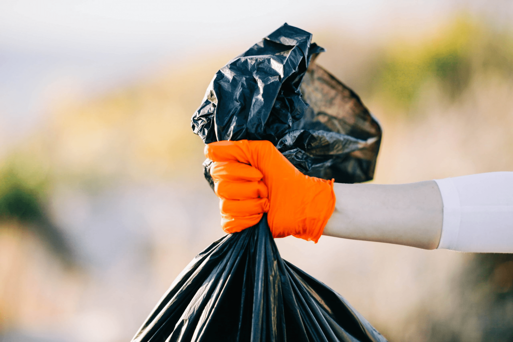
The black plastic trash bag at x=287, y=111 sits 33.5 cm from the camera.
The camera is separated from the white sleeve cuff at x=449, y=214 by 31.7 cm.
The orange rubber glove is at a depth of 33.5 cm.
distance from the white sleeve cuff at x=449, y=214 to the black plastic trash bag at x=287, y=111 is roughly 17.7 cm
In this image, the depth of the spot at pixel x=283, y=71 is roughly 32.2 cm.
The distance from the camera to the spot at pixel x=262, y=143 comes out to 32.7 cm.
